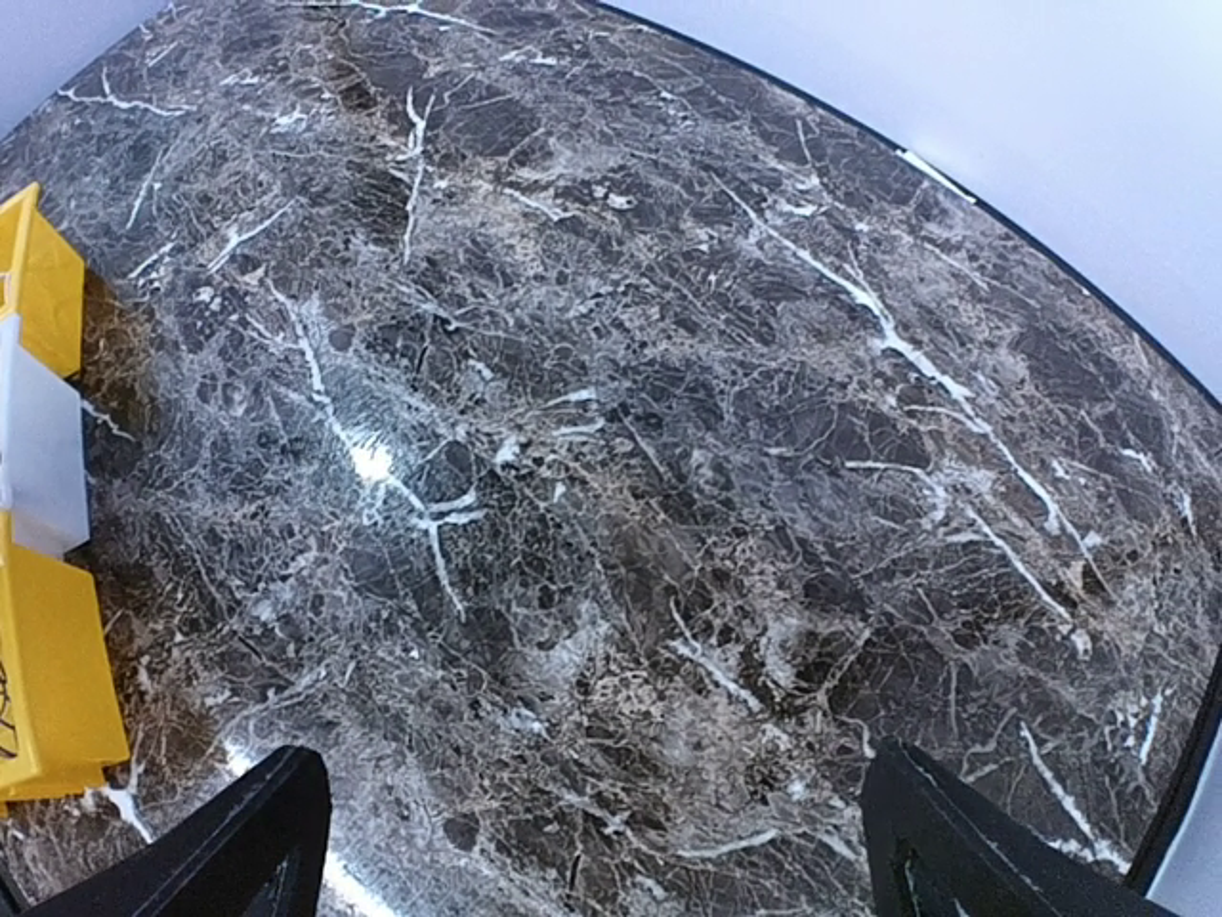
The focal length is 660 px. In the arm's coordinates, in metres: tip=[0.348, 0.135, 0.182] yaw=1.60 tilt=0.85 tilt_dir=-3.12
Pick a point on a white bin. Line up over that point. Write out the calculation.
White bin: at (41, 405)
Going straight down, the gripper lands at: (594, 749)
Offset right in the image ≈ -0.300 m
Offset up in the image ≈ 0.144 m
Image right, in the arm's axes = (cos(yaw), sin(yaw)) = (cos(1.60), sin(1.60)) = (-0.029, 1.000)
Image up, in the arm's axes = (-sin(yaw), cos(yaw)) = (-1.000, -0.029)
Move = offset right × image right + offset up × image up = -0.300 × (-0.029, 1.000) + 0.144 × (-1.000, -0.029) = (-0.135, -0.304) m
Target = tip + move = (0.348, 0.135) + (-0.135, -0.304) = (0.213, -0.169) m
Distance to move = √((-0.135)² + (-0.304)²) = 0.333 m
Lined up before moving (within 0.02 m)? 0.333 ≥ 0.02, so no
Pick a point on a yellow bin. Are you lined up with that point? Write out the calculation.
Yellow bin: at (62, 730)
Going straight down, the gripper lands at: (594, 749)
Offset right in the image ≈ -0.229 m
Offset up in the image ≈ -0.017 m (as if seen from straight overhead; perspective puts the point's pixel above the landing spot)
Image right, in the arm's axes = (cos(yaw), sin(yaw)) = (cos(1.60), sin(1.60)) = (-0.029, 1.000)
Image up, in the arm's axes = (-sin(yaw), cos(yaw)) = (-1.000, -0.029)
Move = offset right × image right + offset up × image up = -0.229 × (-0.029, 1.000) + (-0.017) × (-1.000, -0.029) = (0.024, -0.229) m
Target = tip + move = (0.348, 0.135) + (0.024, -0.229) = (0.372, -0.094) m
Distance to move = √(0.024² + (-0.229)²) = 0.230 m
Lined up (within 0.02 m)? 0.230 ≥ 0.02, so no
